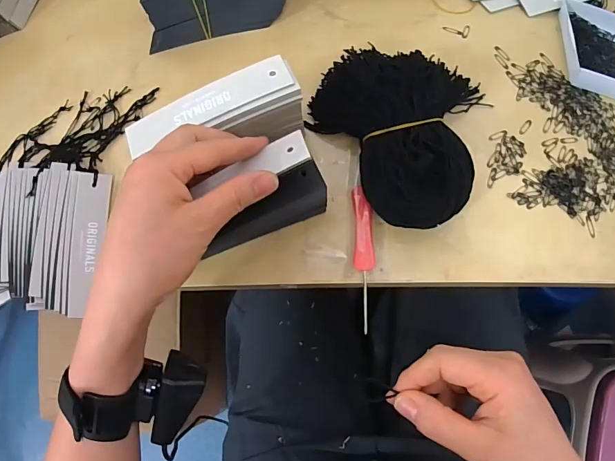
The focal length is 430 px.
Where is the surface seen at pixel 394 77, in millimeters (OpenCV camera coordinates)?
(64, -120, 309)

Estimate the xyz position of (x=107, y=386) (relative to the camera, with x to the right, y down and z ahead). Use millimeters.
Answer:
(-117, 85, 213)

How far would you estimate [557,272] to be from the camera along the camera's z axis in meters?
0.289

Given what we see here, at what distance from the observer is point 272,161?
0.271m

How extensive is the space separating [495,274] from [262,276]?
6.90 inches

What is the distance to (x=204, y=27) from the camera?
370 millimetres

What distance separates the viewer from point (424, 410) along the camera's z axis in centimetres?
22.3

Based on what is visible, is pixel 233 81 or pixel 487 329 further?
pixel 487 329

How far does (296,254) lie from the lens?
0.318 m

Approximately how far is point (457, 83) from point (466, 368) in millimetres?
240

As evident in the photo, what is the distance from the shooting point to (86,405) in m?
0.211

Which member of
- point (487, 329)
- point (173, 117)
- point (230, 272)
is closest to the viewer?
point (173, 117)

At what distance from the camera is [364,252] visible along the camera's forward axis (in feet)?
1.007

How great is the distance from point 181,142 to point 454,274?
210 millimetres

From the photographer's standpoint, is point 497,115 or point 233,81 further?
point 497,115

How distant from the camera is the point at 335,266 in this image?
31.1 cm

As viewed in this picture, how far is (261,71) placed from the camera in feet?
0.957

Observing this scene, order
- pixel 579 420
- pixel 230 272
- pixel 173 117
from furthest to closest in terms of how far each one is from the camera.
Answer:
pixel 579 420 > pixel 230 272 > pixel 173 117

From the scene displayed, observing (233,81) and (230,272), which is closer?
(233,81)

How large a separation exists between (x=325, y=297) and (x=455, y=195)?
276mm

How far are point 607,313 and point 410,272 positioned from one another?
3.052ft

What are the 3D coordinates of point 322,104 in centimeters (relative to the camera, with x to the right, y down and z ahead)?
(1.1, -10.5, 34.1)

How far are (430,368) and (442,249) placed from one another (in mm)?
105
